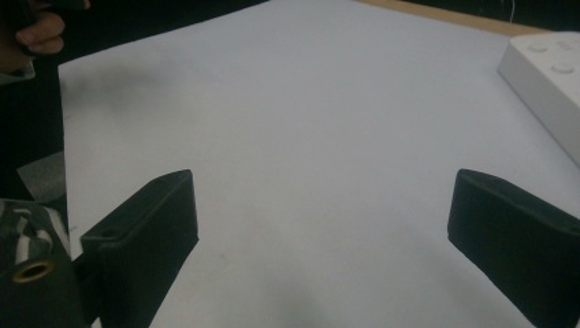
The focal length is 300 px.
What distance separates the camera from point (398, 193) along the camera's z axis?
0.209m

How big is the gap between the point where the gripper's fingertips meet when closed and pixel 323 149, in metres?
0.143

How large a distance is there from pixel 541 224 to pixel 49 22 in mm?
424

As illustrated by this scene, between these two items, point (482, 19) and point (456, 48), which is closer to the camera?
point (456, 48)

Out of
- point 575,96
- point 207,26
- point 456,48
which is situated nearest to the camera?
point 575,96

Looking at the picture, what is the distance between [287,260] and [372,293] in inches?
2.03

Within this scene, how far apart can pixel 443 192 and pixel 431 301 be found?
0.080 m

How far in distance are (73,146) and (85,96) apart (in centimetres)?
12.0

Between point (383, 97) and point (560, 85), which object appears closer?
point (560, 85)

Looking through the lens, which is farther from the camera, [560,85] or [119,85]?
[119,85]

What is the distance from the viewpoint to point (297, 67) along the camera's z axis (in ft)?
1.229

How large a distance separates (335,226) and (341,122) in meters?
0.116

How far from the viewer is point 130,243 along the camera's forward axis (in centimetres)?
6.1

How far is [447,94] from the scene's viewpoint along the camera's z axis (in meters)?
0.289

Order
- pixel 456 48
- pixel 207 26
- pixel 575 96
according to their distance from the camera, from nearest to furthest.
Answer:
1. pixel 575 96
2. pixel 456 48
3. pixel 207 26

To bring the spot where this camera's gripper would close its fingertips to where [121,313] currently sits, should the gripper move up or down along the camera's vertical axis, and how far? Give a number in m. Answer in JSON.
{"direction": "down", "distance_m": 0.024}

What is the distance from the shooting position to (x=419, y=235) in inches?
7.20

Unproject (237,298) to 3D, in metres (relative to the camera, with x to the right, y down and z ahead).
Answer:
(-0.029, 0.076, 0.166)

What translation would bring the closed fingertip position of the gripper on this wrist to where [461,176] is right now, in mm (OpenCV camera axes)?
(43, -3, -24)

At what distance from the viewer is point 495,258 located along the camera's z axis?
0.078 metres

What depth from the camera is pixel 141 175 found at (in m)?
0.254

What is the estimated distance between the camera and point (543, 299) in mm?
66

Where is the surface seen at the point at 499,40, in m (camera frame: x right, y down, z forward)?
(0.258, -0.151, 0.361)

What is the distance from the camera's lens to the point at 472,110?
0.874 ft

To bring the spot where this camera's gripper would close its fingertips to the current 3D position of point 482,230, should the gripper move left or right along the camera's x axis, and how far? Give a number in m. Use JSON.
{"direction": "right", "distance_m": 0.045}

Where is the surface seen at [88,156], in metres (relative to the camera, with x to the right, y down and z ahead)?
(-0.193, -0.007, 0.283)

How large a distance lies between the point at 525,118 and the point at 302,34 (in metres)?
0.318
